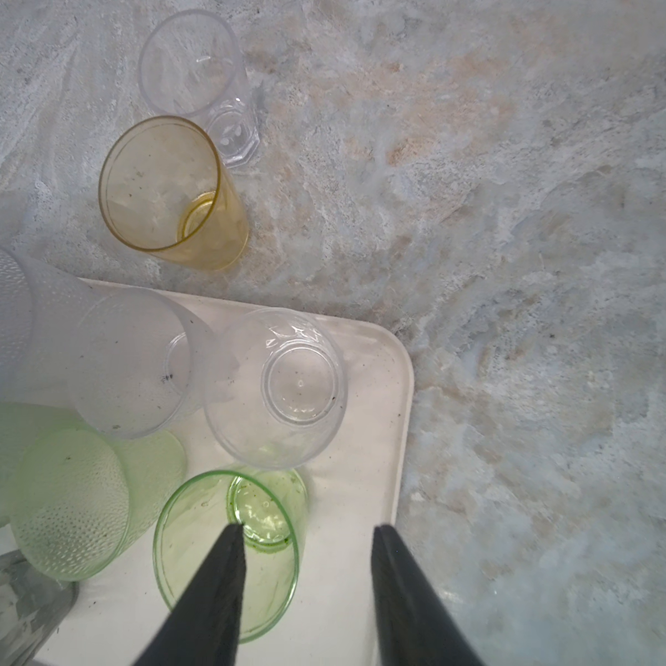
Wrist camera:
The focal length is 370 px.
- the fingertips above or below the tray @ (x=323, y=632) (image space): above
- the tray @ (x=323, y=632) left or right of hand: right
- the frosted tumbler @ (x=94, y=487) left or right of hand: left
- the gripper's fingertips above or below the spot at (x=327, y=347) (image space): below
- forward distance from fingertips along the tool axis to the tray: 7.2 cm
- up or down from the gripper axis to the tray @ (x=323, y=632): down
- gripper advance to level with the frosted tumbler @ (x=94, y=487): 7.7 cm
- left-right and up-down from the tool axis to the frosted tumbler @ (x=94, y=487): left by 10.7 cm, down by 6.5 cm
